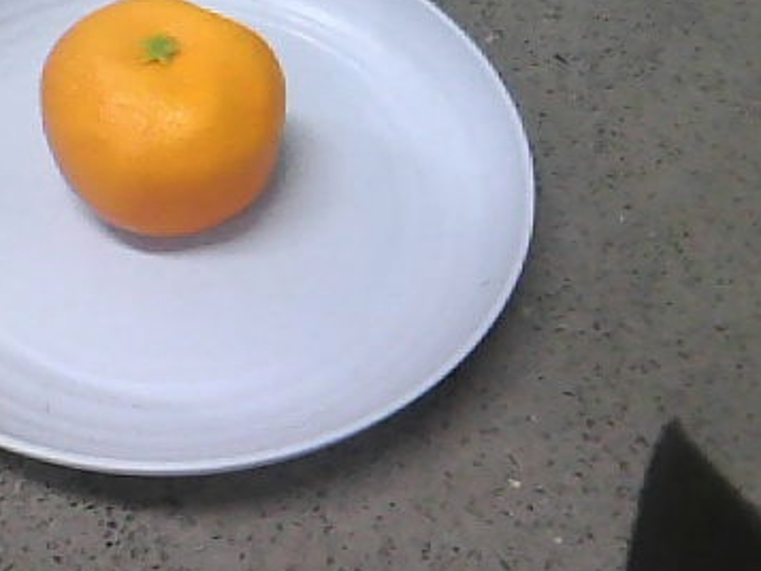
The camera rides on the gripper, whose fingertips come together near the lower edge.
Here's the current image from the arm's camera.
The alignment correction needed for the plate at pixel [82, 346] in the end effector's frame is 57 millimetres to the left and 58 millimetres down.
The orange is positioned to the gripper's left.
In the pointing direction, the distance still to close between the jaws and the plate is 181 millimetres.
